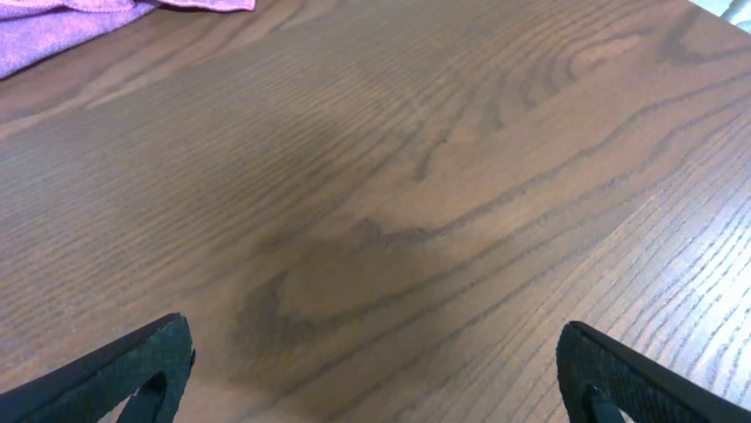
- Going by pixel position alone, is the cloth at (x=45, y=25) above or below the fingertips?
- Above
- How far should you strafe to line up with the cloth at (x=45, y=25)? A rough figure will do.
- Left by 0.24 m
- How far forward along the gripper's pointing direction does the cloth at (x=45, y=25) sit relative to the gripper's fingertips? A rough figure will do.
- 0.23 m
